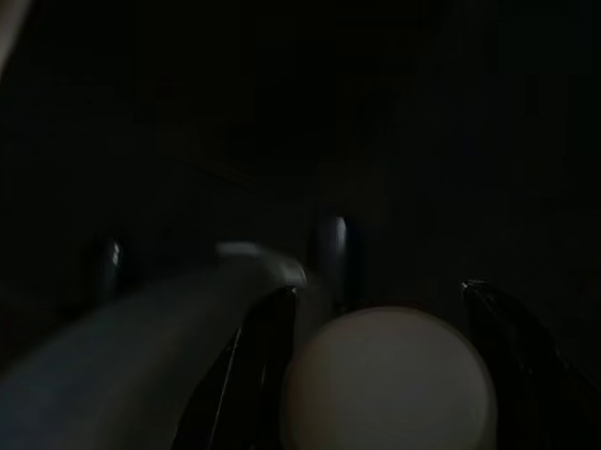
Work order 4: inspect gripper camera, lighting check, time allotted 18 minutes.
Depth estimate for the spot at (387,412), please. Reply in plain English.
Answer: Looking through the camera, the spot at (387,412) is about 79 millimetres away.
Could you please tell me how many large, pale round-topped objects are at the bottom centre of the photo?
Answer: There is one large, pale round-topped object there.
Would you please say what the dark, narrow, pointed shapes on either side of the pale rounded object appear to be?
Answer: Gripper fingers or jaws
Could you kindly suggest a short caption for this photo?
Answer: A dim close-up from a gripper camera
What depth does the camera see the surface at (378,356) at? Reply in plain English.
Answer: Seen from the camera, the surface at (378,356) lies at a depth of 85 millimetres.
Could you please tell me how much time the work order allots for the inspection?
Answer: The work order allots 18 minutes.
